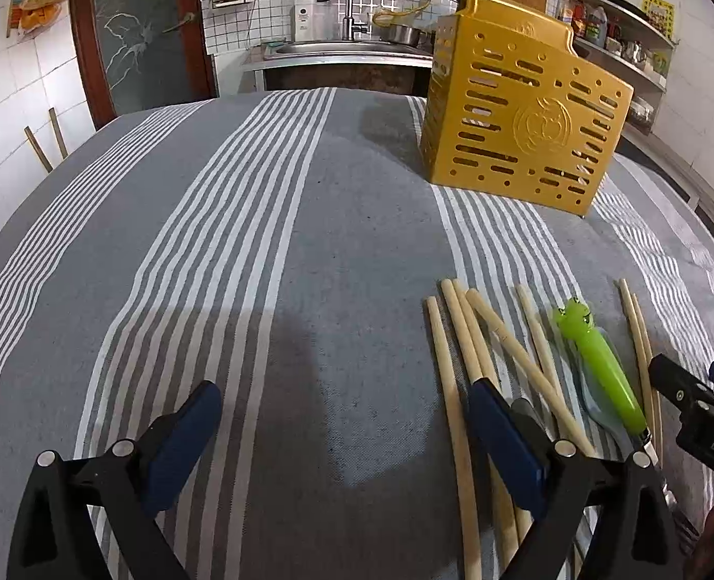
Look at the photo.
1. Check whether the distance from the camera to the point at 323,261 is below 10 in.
yes
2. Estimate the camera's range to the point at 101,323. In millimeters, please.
about 124 mm
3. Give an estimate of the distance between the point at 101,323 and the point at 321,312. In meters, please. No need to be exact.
about 0.12 m
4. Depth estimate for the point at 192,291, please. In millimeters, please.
about 142 mm
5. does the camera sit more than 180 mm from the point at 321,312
no
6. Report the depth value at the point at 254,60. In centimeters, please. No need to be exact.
about 64 cm
